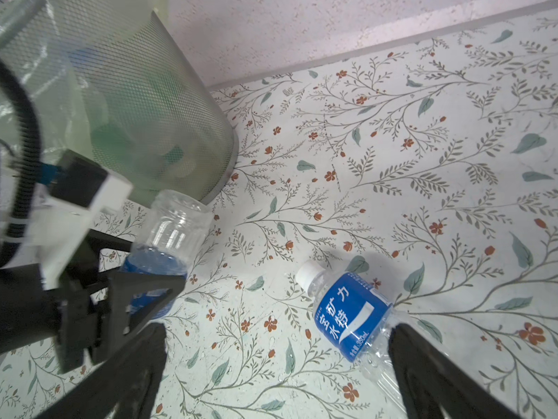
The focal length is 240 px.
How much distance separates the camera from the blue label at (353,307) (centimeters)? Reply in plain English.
20.6 cm, roughly.
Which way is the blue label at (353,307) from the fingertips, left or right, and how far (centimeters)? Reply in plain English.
6.4 cm to the right, roughly.
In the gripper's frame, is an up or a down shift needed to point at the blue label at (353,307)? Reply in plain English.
You'd move down.
